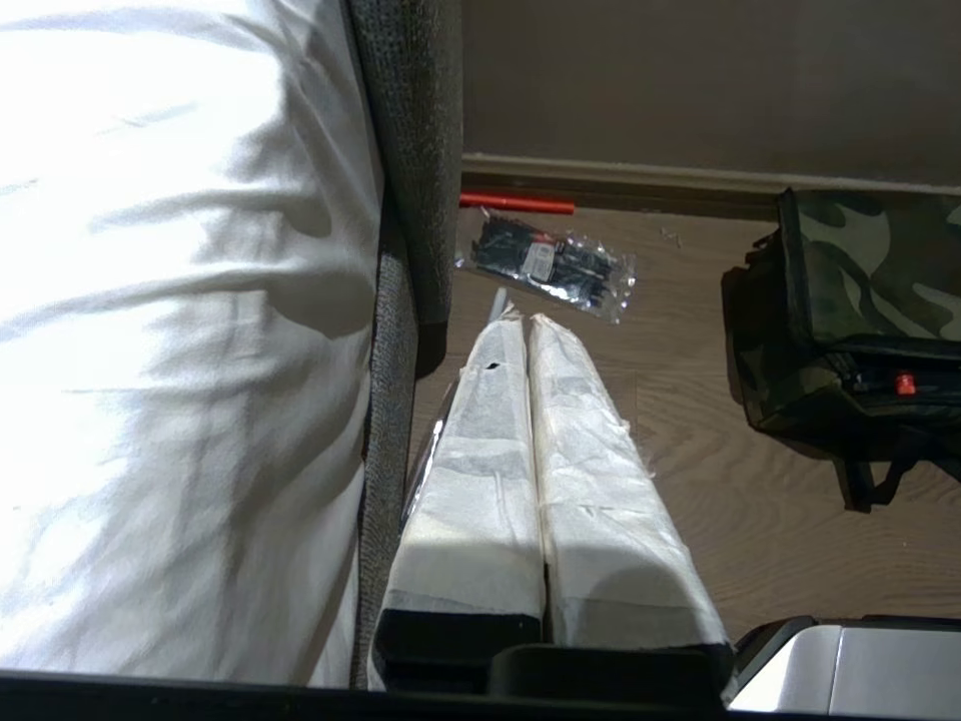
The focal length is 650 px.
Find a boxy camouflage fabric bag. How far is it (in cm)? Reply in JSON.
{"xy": [932, 259], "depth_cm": 64.7}
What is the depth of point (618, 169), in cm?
82.4
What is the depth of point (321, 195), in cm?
29.0
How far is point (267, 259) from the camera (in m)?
0.241
